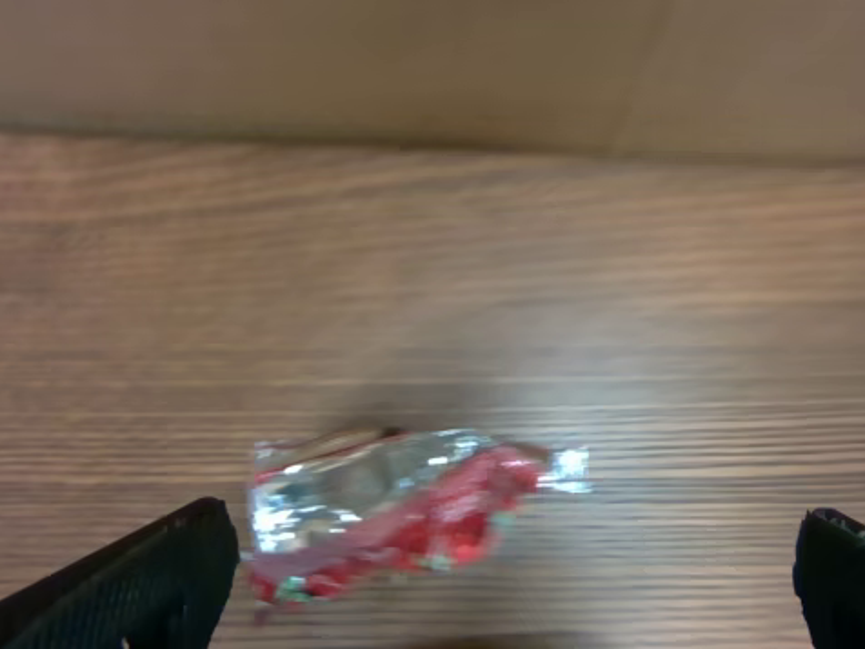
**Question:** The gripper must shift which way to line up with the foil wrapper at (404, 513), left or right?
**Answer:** Left

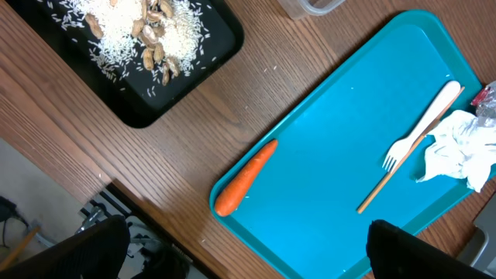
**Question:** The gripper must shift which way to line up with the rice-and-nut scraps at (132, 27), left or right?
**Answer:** Left

